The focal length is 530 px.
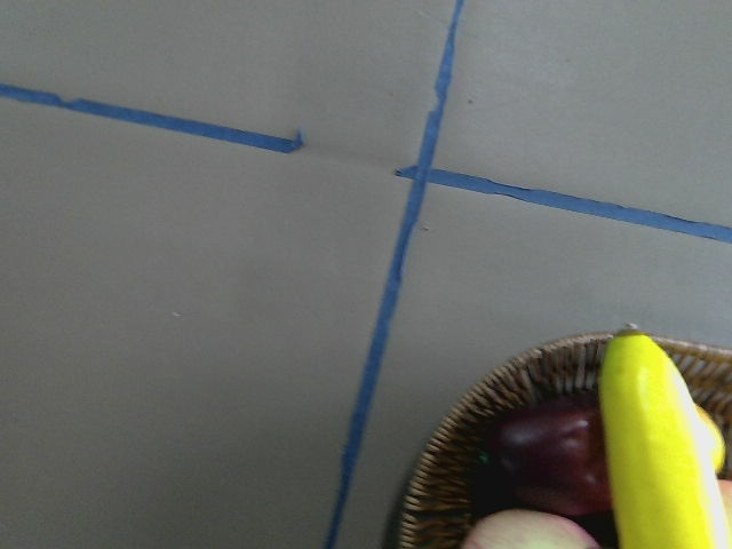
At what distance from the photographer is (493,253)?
347 mm

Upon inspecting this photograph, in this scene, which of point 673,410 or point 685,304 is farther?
point 685,304

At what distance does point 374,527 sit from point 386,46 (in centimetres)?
32.2

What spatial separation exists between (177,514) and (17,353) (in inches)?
6.06

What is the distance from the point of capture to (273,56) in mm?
380

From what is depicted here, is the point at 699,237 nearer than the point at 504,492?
No

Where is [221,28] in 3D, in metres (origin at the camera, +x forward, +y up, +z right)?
(0.386, 0.179, -0.107)

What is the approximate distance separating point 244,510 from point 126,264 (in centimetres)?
18.1

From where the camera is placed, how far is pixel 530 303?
341 mm

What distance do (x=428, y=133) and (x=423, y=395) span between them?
0.577 ft

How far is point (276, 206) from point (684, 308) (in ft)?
0.897

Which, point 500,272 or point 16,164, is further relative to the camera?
point 16,164

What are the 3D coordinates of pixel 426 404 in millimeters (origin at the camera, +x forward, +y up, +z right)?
(334, -83, 37)

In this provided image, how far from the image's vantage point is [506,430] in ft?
0.924

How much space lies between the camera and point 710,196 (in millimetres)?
345

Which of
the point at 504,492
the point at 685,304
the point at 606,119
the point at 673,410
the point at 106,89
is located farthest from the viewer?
the point at 106,89

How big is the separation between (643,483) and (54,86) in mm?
446

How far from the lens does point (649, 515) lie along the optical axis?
0.734 ft

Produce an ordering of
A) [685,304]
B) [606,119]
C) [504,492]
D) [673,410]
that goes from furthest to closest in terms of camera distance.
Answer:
[606,119] > [685,304] > [504,492] > [673,410]

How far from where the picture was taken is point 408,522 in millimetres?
281

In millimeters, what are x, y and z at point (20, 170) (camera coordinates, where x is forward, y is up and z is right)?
(378, 73, -249)

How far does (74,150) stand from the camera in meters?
0.377

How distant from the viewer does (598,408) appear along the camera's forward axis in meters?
0.271
